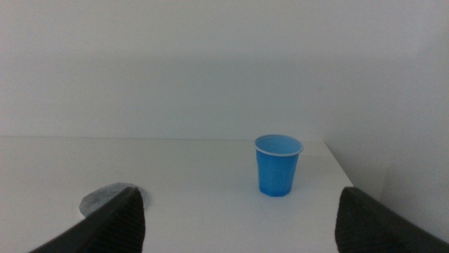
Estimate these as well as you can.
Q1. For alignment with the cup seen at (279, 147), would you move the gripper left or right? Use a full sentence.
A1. To line up with the cup seen at (279, 147), the gripper must shift right.

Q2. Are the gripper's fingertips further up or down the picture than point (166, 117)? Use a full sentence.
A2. In the picture, the gripper's fingertips appear further down.

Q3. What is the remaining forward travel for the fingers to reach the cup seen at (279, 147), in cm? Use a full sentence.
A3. The gripper's remaining advance to be level with the cup seen at (279, 147) is 35.4 cm.

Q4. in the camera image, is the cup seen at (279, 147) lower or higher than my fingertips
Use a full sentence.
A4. In the camera image, the cup seen at (279, 147) appears higher than the fingertips.

